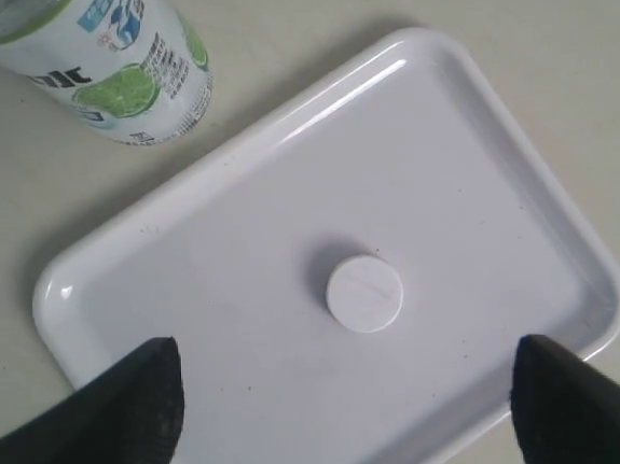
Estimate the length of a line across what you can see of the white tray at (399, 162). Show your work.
Real size: about 19.7 cm
Edges: (219, 147), (442, 461)
Size in pixels = sqrt((442 - 219)^2 + (461 - 147)^2) = 385 px
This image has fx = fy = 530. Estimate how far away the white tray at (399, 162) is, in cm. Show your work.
Distance = focal length * real size / size in pixels = 530 * 19.7 / 385 = 27.1 cm
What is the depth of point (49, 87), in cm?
19.8
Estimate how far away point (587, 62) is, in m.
0.29
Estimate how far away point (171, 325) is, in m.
0.28
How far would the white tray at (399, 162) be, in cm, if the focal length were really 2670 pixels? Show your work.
Distance = focal length * real size / size in pixels = 2670 * 19.7 / 385 = 136.6 cm
